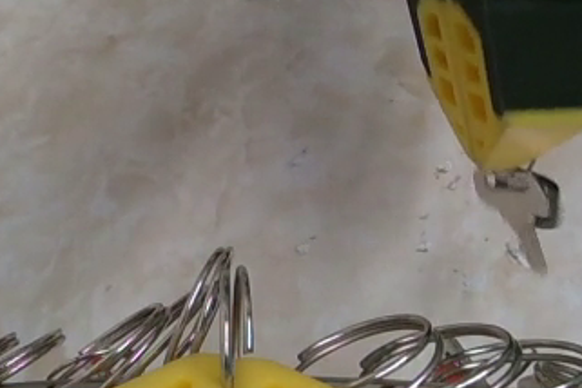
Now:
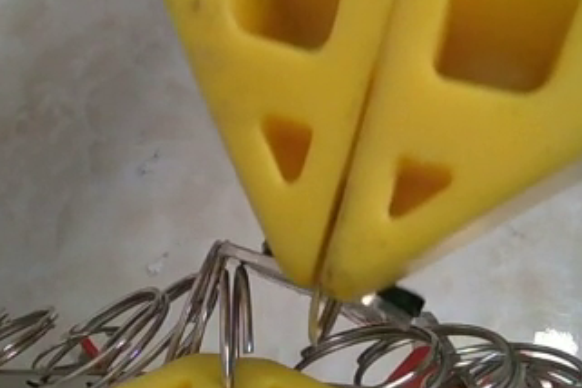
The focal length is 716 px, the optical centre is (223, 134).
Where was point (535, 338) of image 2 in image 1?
out of view
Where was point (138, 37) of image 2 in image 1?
[289, 46]
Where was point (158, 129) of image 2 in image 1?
[307, 128]
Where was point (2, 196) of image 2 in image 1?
[169, 183]
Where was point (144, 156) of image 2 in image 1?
[294, 151]
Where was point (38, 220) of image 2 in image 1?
[200, 204]
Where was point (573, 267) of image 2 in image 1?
out of view
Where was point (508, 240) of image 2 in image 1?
out of view
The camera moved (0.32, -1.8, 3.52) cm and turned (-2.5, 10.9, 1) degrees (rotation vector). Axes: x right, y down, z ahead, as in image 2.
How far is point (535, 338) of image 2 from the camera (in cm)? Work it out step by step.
In image 1: out of view, so can't triangulate
Estimated depth ≈ 28.0 cm
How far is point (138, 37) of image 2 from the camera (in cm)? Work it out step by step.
In image 1: (289, 46)
Lens distortion: small
Without the rotation = (289, 46) rotated by (2.5, -10.9, -1) degrees = (151, 14)
Disparity in y = 14 - 37 = -23 px
Pixels from centre = 14 - 134 = -120 px
Depth = (focal length · move down - pixels from centre · move ahead) / disparity = (716 · (-1.8) - (-120) · 3.52) / (-23) = (-1288.8 - (-422.4)) / (-23) = -866.4 / (-23) = 37.7 cm
